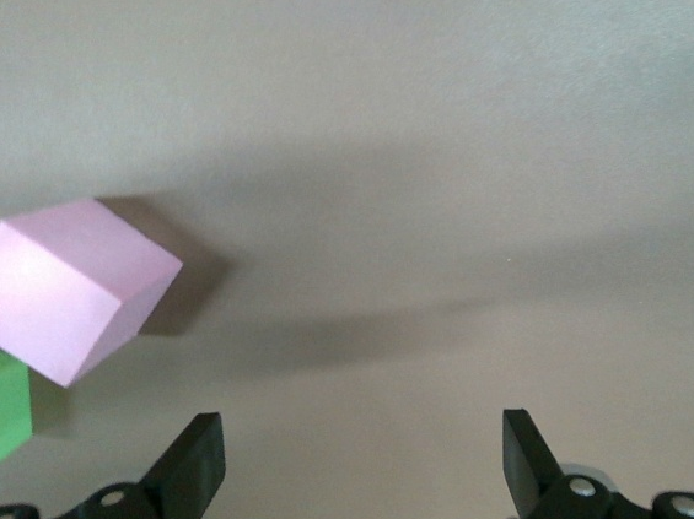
### You're looking through the wrist camera. How would you move to aim straight at the pink block near (80, 286)?
Shift it 13.4 cm to the left and 3.4 cm up.

### Tool tip moves 3.7 cm along its heading. Still short of the pink block near (80, 286) afterwards? Yes or no?
Yes.

